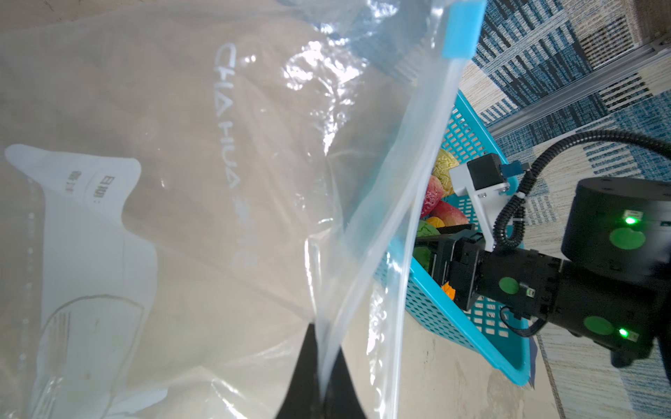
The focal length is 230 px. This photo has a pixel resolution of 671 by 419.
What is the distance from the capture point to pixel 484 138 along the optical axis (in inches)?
16.62

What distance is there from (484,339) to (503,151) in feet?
2.27

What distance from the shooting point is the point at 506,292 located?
0.734 feet

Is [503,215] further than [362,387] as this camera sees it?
No

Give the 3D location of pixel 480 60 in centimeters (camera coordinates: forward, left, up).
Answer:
(52.9, -35.6, 30.0)

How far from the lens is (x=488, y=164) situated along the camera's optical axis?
24.0 cm

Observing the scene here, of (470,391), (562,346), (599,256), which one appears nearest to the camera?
(599,256)

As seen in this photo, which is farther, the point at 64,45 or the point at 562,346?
the point at 562,346

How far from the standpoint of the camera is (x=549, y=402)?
19.18 inches

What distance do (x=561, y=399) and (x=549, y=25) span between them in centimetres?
76.0

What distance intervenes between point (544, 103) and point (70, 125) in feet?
3.04

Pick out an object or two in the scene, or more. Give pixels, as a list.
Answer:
- zipper (399,203)

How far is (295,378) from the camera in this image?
6.9 centimetres

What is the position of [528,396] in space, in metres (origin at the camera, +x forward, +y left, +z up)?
(0.447, -0.391, -0.345)

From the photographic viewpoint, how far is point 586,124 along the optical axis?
574 mm

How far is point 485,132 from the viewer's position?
1.379 feet

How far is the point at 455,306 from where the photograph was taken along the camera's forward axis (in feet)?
0.70

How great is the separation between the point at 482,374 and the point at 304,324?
358 millimetres
